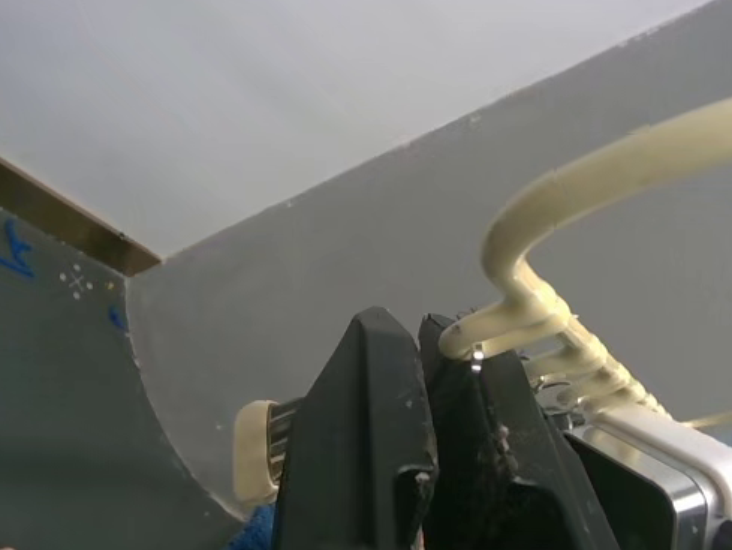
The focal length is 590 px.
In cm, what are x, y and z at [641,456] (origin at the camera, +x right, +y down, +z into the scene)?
(5.6, 3.7, 11.9)

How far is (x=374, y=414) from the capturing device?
0.067m

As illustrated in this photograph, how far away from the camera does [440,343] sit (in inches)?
3.27

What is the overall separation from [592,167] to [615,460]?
7.7 centimetres

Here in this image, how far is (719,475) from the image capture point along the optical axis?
0.118 meters

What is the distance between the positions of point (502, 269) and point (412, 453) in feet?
0.082

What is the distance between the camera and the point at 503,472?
0.064 metres

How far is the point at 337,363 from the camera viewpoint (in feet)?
0.253

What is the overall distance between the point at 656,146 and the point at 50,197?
1.076 m

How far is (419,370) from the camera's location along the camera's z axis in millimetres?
76

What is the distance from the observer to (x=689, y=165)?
6.4 cm

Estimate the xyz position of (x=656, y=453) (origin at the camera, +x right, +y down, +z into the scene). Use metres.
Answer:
(0.060, 0.037, 0.120)

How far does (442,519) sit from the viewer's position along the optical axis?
7.2cm

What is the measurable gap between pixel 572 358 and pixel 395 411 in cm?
4.5

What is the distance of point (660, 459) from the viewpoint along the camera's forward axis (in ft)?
0.394

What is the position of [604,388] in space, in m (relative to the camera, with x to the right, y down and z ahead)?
(0.048, 0.023, 0.118)
